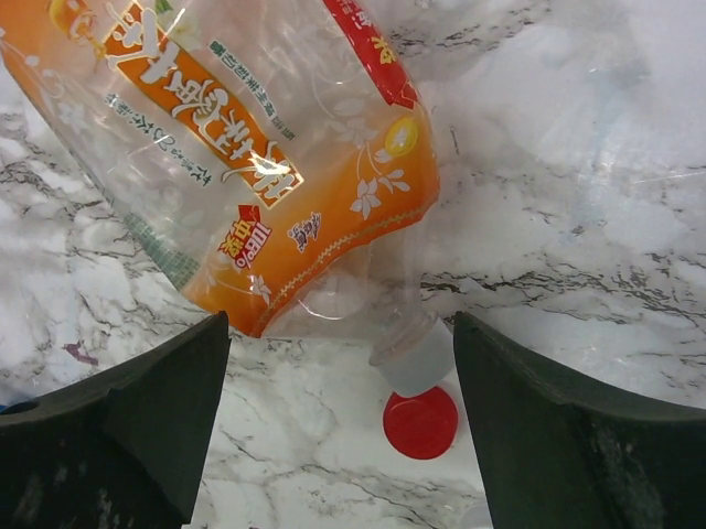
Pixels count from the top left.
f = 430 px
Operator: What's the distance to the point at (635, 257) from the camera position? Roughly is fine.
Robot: Around 15 cm.
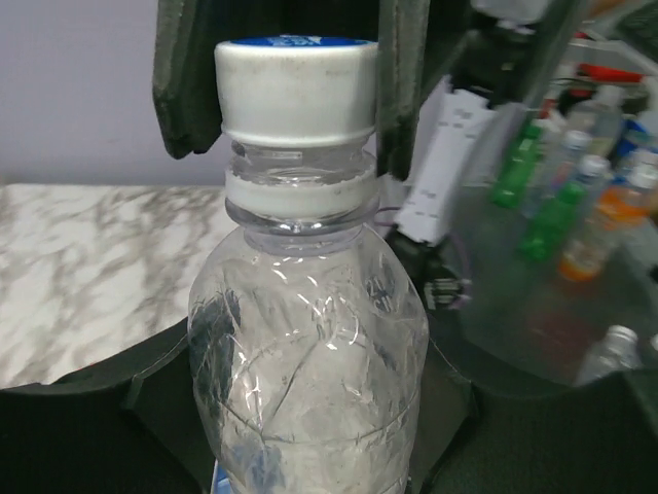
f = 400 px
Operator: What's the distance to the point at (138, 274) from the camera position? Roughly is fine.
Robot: Around 67 cm.
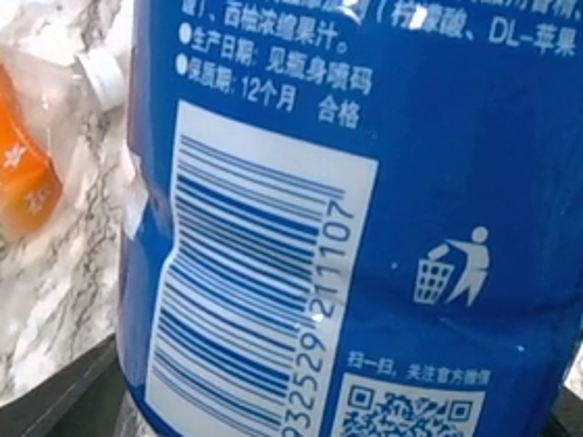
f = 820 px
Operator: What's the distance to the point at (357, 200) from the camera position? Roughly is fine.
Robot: Around 8 cm.
